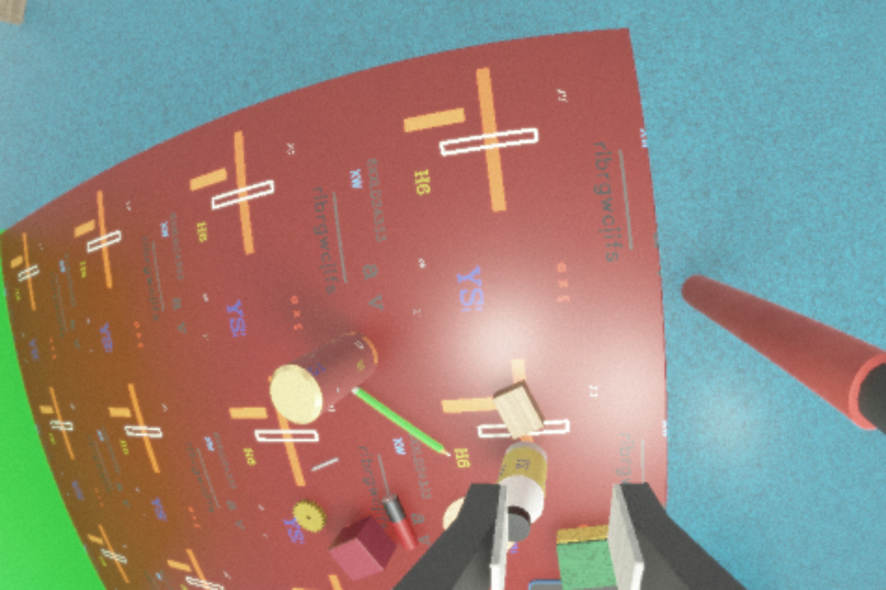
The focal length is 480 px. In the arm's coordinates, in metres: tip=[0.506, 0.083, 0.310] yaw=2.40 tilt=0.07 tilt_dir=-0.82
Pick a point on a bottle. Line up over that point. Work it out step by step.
Bottle: at (523, 486)
Where the gripper would land: (565, 322)
Gap right in the image: about -0.033 m
Gap up in the image: about -0.130 m
Image right, in the arm's axes = (cos(yaw), sin(yaw)) = (cos(2.40), sin(2.40)) = (-0.737, 0.675)
Image up, in the arm's axes = (-sin(yaw), cos(yaw)) = (-0.675, -0.737)
Move = gap right * image right + gap up * image up = -0.033 * (-0.737, 0.675) + (-0.130) * (-0.675, -0.737) = (0.112, 0.074) m
New position = tip + move = (0.506, 0.083) + (0.112, 0.074) = (0.618, 0.157) m
Distance to move = sqrt(0.112^2 + 0.074^2) = 0.134 m
Lined up to begin with (within 0.02 m)? 0.134 >= 0.02, so no
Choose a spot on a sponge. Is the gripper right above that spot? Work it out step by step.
Sponge: at (585, 557)
Where the gripper would land: (565, 322)
Gap right in the image: about 0.031 m
Gap up in the image: about -0.257 m
Image right, in the arm's axes = (cos(yaw), sin(yaw)) = (cos(2.40), sin(2.40)) = (-0.737, 0.675)
Image up, in the arm's axes = (-sin(yaw), cos(yaw)) = (-0.675, -0.737)
Move = gap right * image right + gap up * image up = 0.031 * (-0.737, 0.675) + (-0.257) * (-0.675, -0.737) = (0.151, 0.210) m
New position = tip + move = (0.506, 0.083) + (0.151, 0.210) = (0.657, 0.293) m
Distance to move = sqrt(0.151^2 + 0.210^2) = 0.259 m
Lined up (within 0.02 m)? 0.259 >= 0.02, so no
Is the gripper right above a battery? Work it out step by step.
Battery: at (399, 522)
Where the gripper would land: (565, 322)
Gap right in the image: about -0.184 m
Gap up in the image: about -0.235 m
Image right, in the arm's axes = (cos(yaw), sin(yaw)) = (cos(2.40), sin(2.40)) = (-0.737, 0.675)
Image up, in the arm's axes = (-sin(yaw), cos(yaw)) = (-0.675, -0.737)
Move = gap right * image right + gap up * image up = -0.184 * (-0.737, 0.675) + (-0.235) * (-0.675, -0.737) = (0.294, 0.049) m
New position = tip + move = (0.506, 0.083) + (0.294, 0.049) = (0.800, 0.132) m
Distance to move = sqrt(0.294^2 + 0.049^2) = 0.298 m
Lined up (within 0.02 m)? 0.298 >= 0.02, so no
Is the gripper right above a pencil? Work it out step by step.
Pencil: at (401, 421)
Where the gripper would land: (565, 322)
Gap right in the image: about -0.172 m
Gap up in the image: about -0.110 m
Image right, in the arm's axes = (cos(yaw), sin(yaw)) = (cos(2.40), sin(2.40)) = (-0.737, 0.675)
Image up, in the arm's axes = (-sin(yaw), cos(yaw)) = (-0.675, -0.737)
Move = gap right * image right + gap up * image up = -0.172 * (-0.737, 0.675) + (-0.110) * (-0.675, -0.737) = (0.201, -0.035) m
New position = tip + move = (0.506, 0.083) + (0.201, -0.035) = (0.707, 0.048) m
Distance to move = sqrt(0.201^2 + (-0.035)^2) = 0.204 m
Lined up (within 0.02 m)? 0.204 >= 0.02, so no
